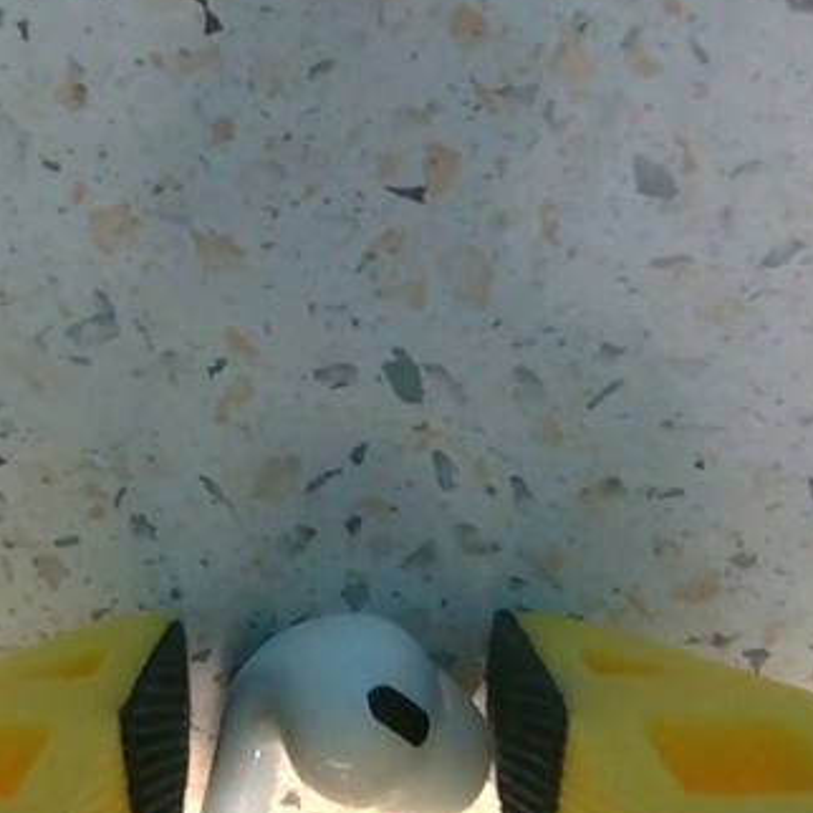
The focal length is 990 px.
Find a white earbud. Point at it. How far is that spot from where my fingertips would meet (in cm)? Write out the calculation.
Where the fingertips would meet: at (339, 662), depth ≈ 9.3 cm
White earbud: at (374, 725), depth ≈ 8.2 cm
Ahead = object depth - fingertip depth = 8.2 - 9.3 = -1.1 cm
Right of the fingertips ≈ 0.3 cm
Down from the fingertips ≈ 0.1 cm
Straight-line distance = √(ahead² + right² + down²) = √((-1.1)² + 0.3² + 0.1²) = 1.1 cm
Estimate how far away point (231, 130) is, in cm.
8.1
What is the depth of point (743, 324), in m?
0.084
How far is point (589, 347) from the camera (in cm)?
8.5
